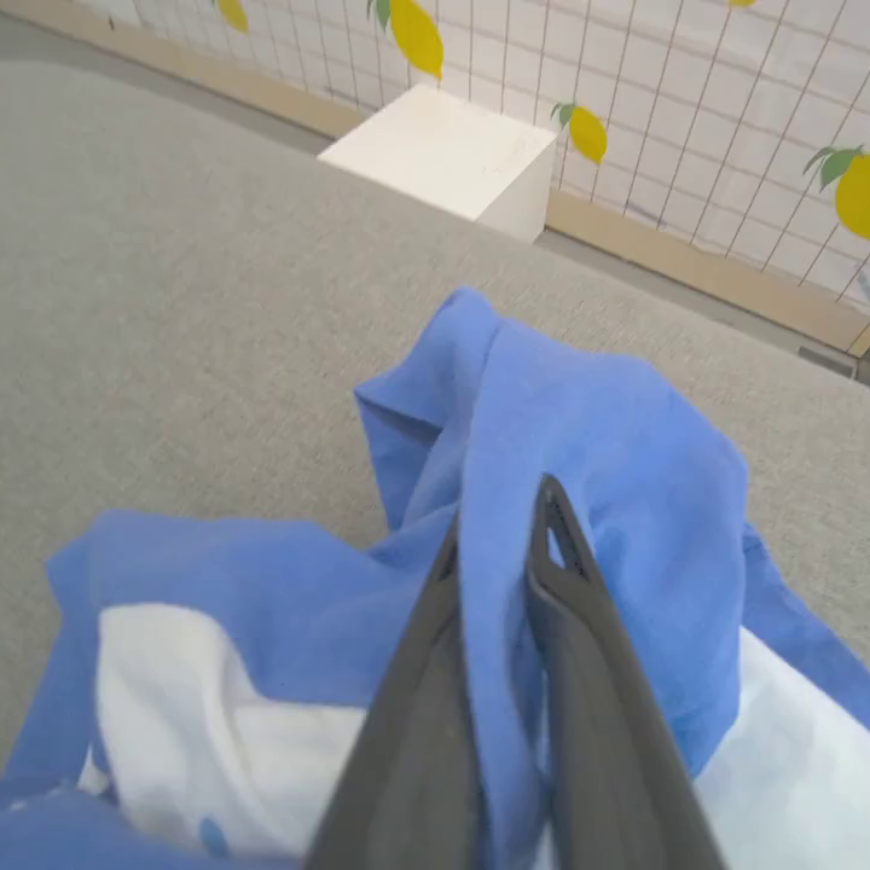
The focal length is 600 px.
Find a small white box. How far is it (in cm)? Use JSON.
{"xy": [440, 149], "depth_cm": 75.9}
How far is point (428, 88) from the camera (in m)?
0.84
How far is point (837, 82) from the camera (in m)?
0.59
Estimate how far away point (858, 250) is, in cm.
69.5
